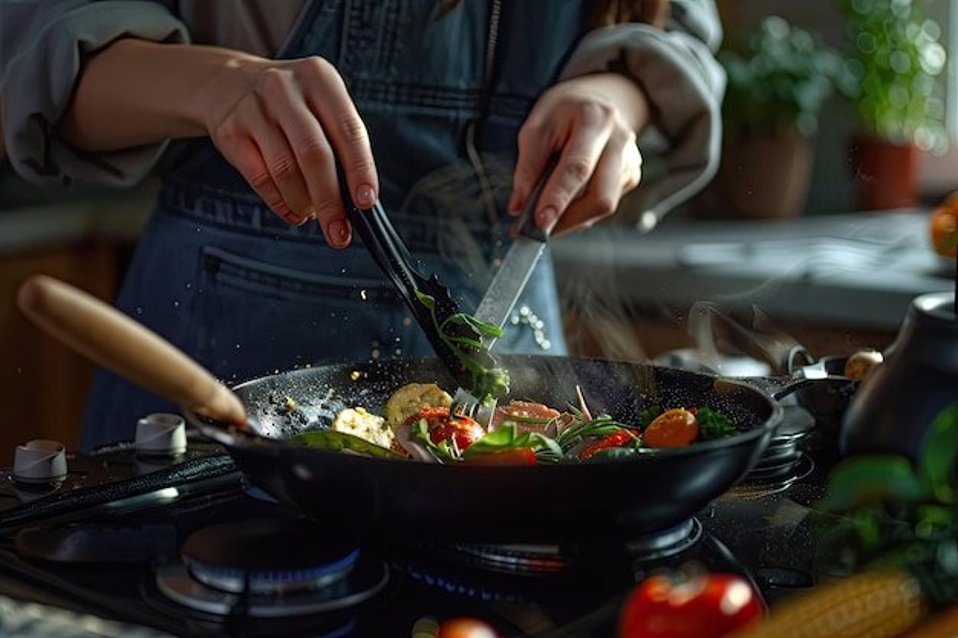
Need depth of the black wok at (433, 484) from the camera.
Approx. 39.4 inches
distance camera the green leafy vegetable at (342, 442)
Approx. 43.9 inches
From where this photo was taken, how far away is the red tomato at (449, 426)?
Approx. 45.1 inches
